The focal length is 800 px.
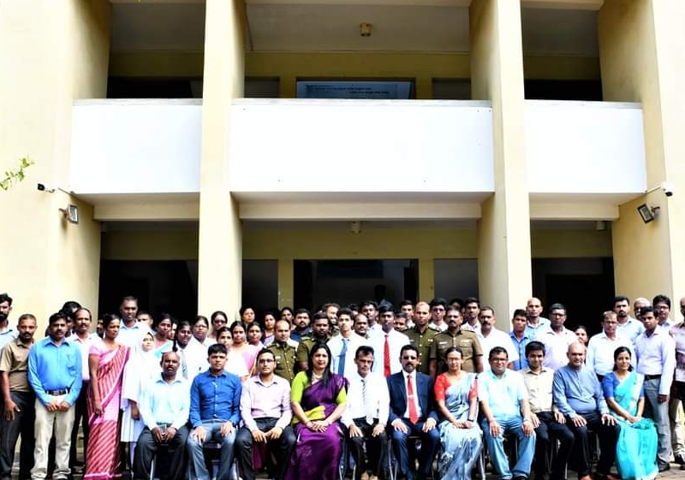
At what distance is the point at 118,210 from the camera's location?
470 inches

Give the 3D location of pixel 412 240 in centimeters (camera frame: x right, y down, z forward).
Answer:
(128, 0, 1454)

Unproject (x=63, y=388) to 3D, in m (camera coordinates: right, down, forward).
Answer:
(-2.67, 1.43, 7.79)

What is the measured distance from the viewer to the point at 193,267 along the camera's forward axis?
578 inches

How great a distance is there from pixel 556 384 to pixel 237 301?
4.90m

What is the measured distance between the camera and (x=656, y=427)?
8.26 meters

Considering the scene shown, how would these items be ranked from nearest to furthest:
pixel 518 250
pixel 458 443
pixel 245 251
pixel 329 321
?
pixel 458 443 < pixel 329 321 < pixel 518 250 < pixel 245 251

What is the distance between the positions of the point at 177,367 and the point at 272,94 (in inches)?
303

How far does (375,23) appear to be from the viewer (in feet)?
43.6

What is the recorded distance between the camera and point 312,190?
36.8 ft

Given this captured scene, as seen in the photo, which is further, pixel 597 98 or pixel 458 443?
pixel 597 98

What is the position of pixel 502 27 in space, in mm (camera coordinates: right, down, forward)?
(2220, -2951, 10912)

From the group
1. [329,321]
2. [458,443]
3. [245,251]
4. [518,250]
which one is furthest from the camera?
[245,251]

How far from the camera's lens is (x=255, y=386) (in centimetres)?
769

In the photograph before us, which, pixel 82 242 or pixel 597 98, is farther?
pixel 597 98

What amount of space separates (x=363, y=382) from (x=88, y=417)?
108 inches

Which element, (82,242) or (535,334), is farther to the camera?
(82,242)

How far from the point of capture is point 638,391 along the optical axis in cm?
791

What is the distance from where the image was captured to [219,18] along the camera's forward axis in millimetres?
10826

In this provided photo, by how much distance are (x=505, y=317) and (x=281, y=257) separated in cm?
507

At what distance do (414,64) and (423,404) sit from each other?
813 cm

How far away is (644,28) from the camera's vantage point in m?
11.3

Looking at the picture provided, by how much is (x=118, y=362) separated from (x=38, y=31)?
5.27 meters
